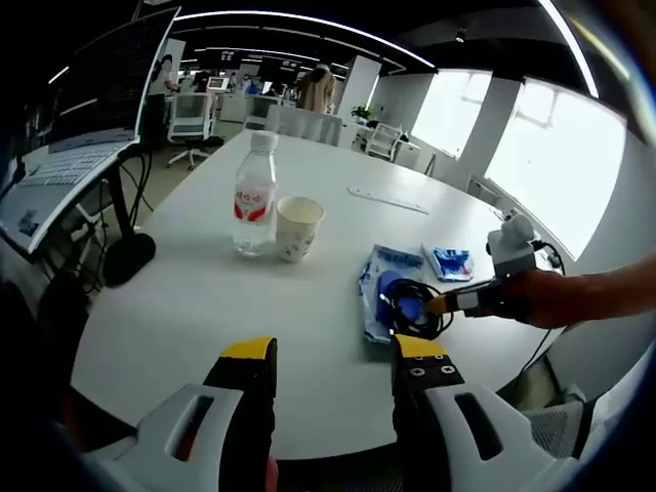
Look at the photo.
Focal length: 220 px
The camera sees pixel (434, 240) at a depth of 52.6 cm.
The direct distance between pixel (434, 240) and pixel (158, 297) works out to 58.4 cm.
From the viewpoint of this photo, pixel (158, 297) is 19.2 cm away.
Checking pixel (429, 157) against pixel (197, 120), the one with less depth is pixel (197, 120).
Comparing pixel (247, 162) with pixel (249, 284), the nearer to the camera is pixel (247, 162).
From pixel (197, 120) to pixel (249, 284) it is 241.9 cm.
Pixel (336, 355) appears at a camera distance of 22.1 cm.
